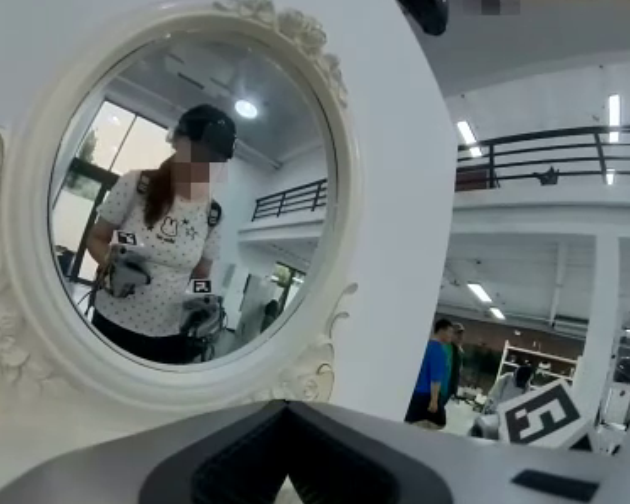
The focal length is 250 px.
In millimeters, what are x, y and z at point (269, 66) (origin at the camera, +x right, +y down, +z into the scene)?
(-75, -338, 410)

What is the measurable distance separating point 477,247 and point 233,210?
400.6cm

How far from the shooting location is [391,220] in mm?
647

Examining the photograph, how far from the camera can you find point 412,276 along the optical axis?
0.771m

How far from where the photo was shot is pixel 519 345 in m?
5.885

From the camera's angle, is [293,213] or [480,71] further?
[480,71]

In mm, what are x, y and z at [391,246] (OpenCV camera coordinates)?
(196, -17, 653)

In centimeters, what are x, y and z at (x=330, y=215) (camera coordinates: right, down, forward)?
(3.0, -7.2, 50.7)

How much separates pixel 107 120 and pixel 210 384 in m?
0.393

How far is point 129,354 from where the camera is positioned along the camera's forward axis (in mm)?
270

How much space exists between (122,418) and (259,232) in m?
0.344

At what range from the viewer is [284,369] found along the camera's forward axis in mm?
409

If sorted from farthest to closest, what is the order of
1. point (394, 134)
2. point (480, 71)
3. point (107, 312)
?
point (480, 71) → point (394, 134) → point (107, 312)

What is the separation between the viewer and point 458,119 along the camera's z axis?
15.907 ft

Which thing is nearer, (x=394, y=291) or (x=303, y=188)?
(x=303, y=188)

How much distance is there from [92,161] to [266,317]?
34.5 centimetres

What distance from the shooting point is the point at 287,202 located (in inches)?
17.69

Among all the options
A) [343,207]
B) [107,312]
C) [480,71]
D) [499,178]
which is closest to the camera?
[107,312]

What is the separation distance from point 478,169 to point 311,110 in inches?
145.74

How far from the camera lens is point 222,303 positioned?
0.367 metres

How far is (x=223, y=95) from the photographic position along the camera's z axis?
0.363 meters

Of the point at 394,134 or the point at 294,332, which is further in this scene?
the point at 394,134

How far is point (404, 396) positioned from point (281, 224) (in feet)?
2.613
